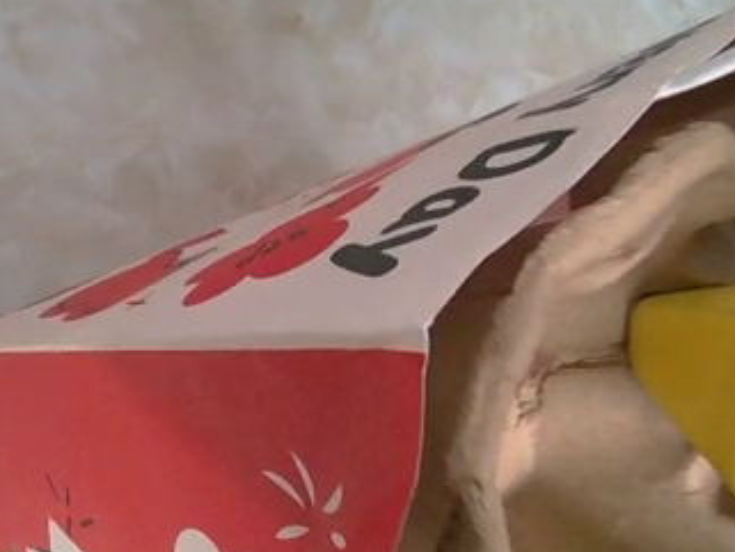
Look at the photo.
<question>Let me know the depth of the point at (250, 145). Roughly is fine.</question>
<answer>From the look of it, the point at (250, 145) is 40 cm from the camera.</answer>
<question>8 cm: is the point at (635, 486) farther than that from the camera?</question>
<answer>yes</answer>
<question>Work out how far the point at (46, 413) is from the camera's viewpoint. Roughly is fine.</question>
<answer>Relative to the camera, the point at (46, 413) sits at a depth of 18 cm.</answer>
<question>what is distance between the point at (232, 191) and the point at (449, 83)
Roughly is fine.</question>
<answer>Between the point at (232, 191) and the point at (449, 83), the distance is 15 cm.</answer>
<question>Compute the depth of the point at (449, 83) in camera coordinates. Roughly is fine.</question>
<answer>The point at (449, 83) is at a depth of 48 cm.</answer>
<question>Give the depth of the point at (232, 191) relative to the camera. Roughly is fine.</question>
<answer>Relative to the camera, the point at (232, 191) sits at a depth of 40 cm.</answer>
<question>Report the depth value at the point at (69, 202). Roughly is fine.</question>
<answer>The estimated depth of the point at (69, 202) from the camera is 35 cm.</answer>
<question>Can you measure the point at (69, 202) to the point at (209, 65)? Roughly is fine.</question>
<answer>From the point at (69, 202) to the point at (209, 65) it is 9 cm.</answer>
